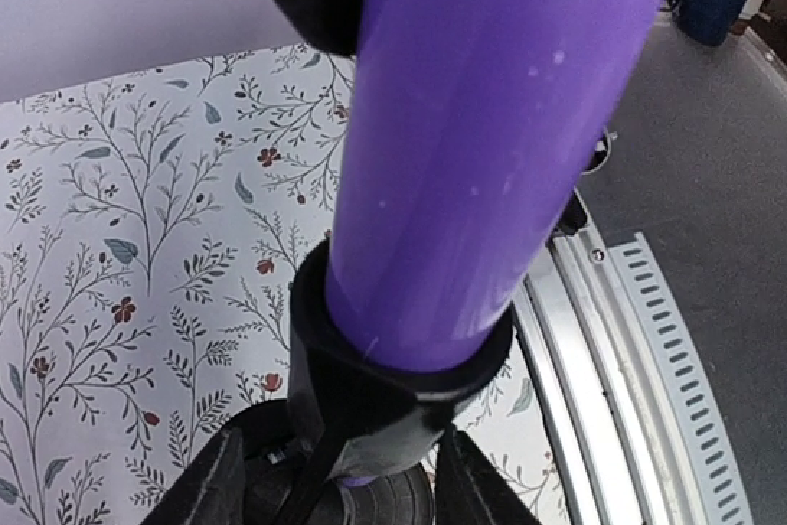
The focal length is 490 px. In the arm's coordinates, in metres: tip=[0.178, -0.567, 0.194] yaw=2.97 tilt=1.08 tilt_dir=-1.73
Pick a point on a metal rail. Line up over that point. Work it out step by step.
Metal rail: pixel (660, 385)
Where the gripper would land: (340, 454)
Gap right in the image: about 0.212 m
Gap up in the image: about 0.048 m
Image right, in the arm's axes = (cos(yaw), sin(yaw)) = (cos(2.97), sin(2.97)) = (-0.985, 0.171)
Image up, in the arm's axes = (-sin(yaw), cos(yaw)) = (-0.171, -0.985)
Move = gap right * image right + gap up * image up = 0.212 * (-0.985, 0.171) + 0.048 * (-0.171, -0.985) = (-0.217, -0.011) m
Target = tip + move = (0.178, -0.567) + (-0.217, -0.011) = (-0.039, -0.578) m
Distance to move = sqrt((-0.217)^2 + (-0.011)^2) = 0.217 m
Lined up before moving (within 0.02 m)? 0.217 >= 0.02, so no
